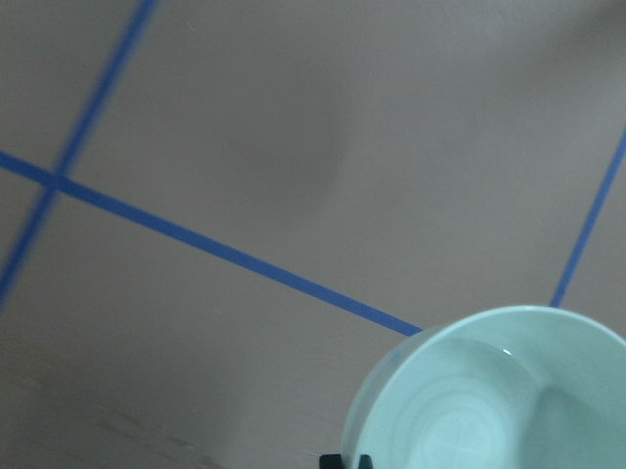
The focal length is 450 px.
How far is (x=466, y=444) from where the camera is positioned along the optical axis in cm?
20.8

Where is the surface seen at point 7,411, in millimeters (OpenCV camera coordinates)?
(-202, 116, 298)

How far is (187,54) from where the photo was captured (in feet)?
1.00

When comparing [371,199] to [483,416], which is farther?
[371,199]

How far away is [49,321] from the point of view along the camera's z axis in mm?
300

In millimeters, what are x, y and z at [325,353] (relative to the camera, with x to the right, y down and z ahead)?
(9, 87, 337)

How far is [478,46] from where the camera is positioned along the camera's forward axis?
0.34m

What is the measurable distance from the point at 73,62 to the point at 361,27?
196 mm

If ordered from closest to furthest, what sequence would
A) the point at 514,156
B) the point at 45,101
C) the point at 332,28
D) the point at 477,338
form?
the point at 477,338 < the point at 45,101 < the point at 332,28 < the point at 514,156

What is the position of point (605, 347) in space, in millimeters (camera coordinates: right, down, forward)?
(115, 44, 177)

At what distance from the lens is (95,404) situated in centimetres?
30.9

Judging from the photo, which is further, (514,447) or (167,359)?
(167,359)

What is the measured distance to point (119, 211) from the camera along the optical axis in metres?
0.30

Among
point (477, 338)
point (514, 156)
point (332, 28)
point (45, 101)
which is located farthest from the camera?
point (514, 156)

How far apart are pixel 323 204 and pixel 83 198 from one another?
162 millimetres

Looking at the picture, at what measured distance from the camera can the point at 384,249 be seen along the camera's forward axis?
34.1 cm

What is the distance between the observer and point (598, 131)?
37.0 centimetres

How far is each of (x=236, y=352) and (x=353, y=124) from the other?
7.28 inches

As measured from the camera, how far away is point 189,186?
0.31 metres

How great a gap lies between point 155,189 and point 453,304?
0.24 metres

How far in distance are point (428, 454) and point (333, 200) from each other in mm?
181

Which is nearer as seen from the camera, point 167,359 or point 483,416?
point 483,416

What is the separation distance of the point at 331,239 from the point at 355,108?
0.318 ft
